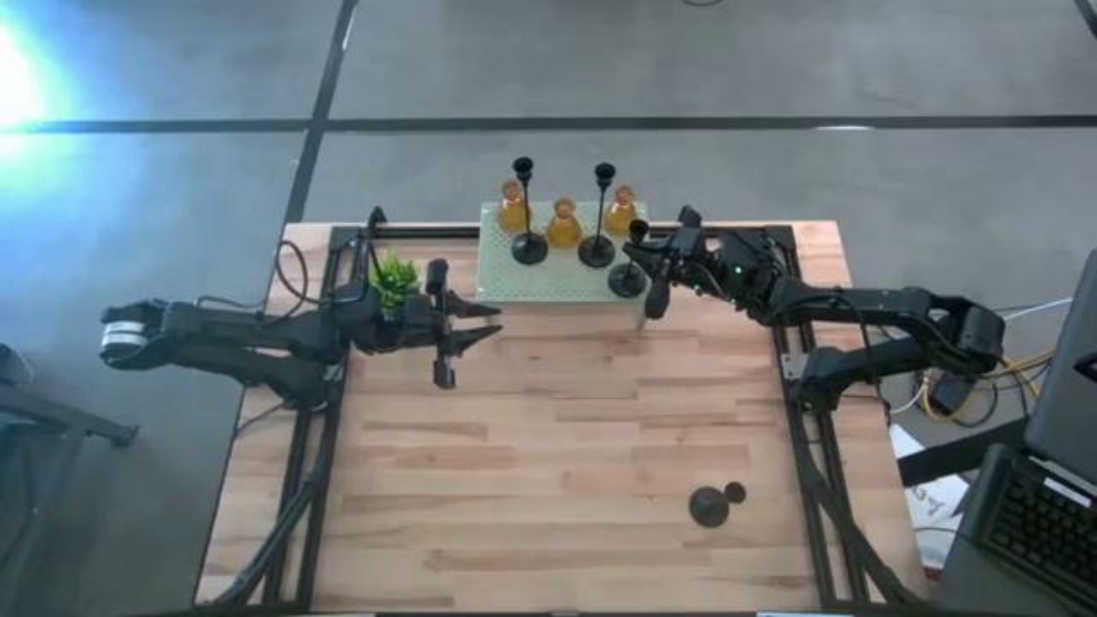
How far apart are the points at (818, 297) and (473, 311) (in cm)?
49.4
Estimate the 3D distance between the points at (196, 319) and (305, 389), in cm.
23.2
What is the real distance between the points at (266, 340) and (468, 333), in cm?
27.2
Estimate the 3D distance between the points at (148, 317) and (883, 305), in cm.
97.6
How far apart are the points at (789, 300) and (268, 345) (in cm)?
74.4
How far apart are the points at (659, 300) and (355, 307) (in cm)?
43.4
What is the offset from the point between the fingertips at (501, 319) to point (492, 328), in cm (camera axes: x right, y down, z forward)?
-1.1, 1.2, -1.1
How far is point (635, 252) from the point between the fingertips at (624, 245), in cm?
2.7
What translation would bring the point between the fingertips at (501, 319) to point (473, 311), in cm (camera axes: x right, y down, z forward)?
-3.9, -1.2, -0.3
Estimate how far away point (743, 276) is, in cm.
79.1
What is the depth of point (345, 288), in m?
0.714
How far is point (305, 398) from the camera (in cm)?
90.8
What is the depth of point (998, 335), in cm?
66.8
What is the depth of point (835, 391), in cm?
89.8
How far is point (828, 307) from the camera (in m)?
0.759
